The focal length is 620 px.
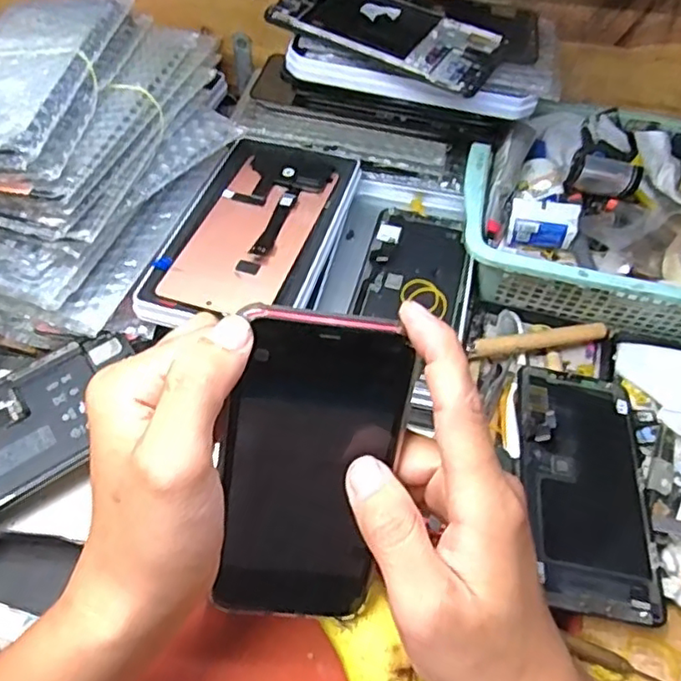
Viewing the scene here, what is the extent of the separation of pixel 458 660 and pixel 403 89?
345 mm

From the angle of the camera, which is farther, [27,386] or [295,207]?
[295,207]

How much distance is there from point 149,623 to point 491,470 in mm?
139

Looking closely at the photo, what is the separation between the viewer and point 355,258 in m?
0.45

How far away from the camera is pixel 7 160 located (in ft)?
1.03

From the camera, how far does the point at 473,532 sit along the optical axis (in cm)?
23.6

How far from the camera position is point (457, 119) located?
1.505ft

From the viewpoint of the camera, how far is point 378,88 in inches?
16.89

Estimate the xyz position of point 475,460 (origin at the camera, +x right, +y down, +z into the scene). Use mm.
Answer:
(51, 46, 237)

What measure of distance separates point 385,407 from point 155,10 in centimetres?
41.6

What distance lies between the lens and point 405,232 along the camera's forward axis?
0.47 meters

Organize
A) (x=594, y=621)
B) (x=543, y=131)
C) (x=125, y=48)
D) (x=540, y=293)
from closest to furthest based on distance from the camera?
(x=594, y=621) < (x=125, y=48) < (x=540, y=293) < (x=543, y=131)

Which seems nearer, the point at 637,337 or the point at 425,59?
the point at 425,59

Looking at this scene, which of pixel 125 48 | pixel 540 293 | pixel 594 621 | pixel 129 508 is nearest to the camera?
pixel 129 508

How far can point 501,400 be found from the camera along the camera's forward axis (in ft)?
1.32

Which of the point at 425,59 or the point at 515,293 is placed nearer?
the point at 425,59

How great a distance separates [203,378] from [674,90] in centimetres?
44.2

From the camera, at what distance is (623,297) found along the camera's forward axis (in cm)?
41.7

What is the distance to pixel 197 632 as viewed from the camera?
32.7 cm

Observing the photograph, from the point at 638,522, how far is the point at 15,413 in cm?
36.1

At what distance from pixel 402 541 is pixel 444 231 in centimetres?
28.4

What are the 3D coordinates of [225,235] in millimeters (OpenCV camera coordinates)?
(-76, -70, 412)

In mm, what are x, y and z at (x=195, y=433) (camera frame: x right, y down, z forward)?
(-49, 31, 212)
